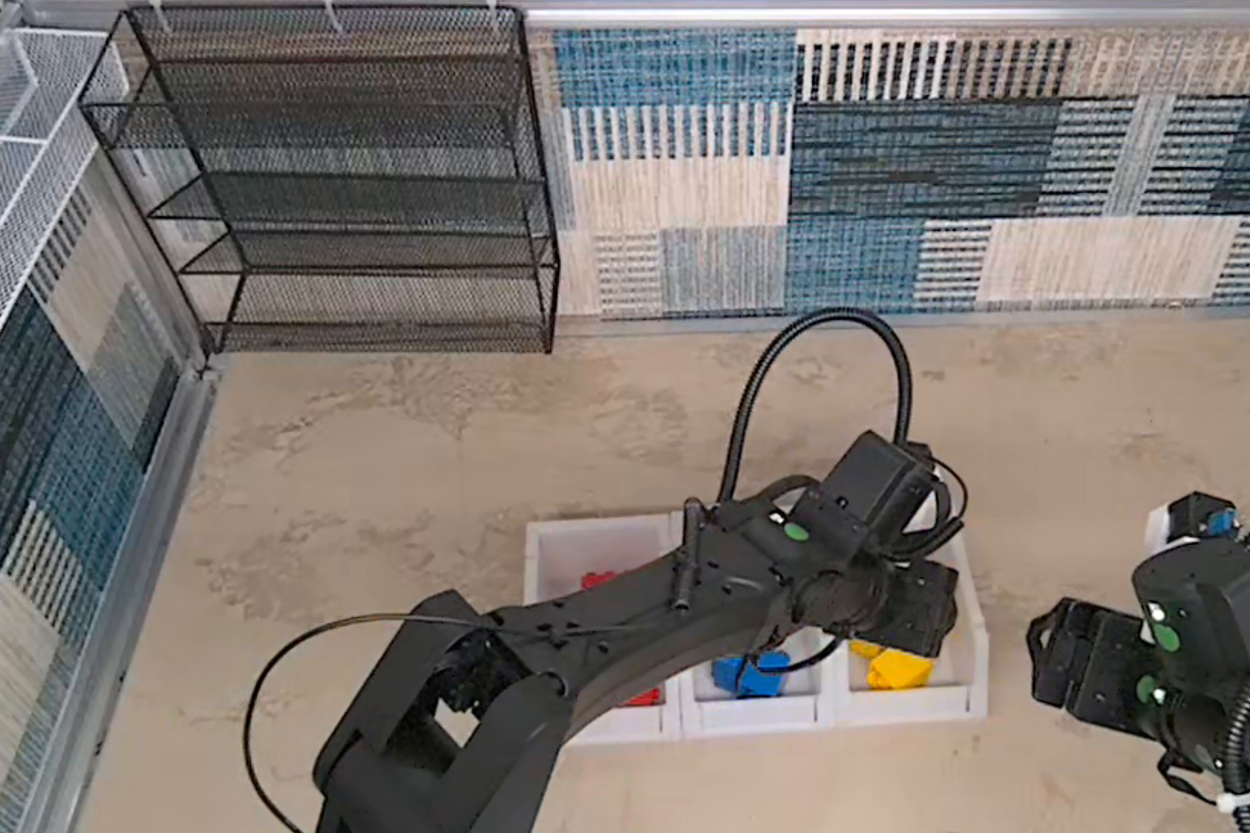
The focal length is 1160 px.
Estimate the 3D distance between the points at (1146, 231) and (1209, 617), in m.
0.73
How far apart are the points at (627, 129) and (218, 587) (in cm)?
55.9
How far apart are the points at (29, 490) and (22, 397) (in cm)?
7.8
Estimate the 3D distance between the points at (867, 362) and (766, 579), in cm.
59.8
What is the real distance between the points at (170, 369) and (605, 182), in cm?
51.9
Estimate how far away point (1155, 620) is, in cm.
58.5
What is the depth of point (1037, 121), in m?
1.09
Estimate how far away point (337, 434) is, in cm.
114.3
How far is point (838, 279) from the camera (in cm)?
123.7
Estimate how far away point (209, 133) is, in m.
1.06
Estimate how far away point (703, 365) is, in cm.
119.8
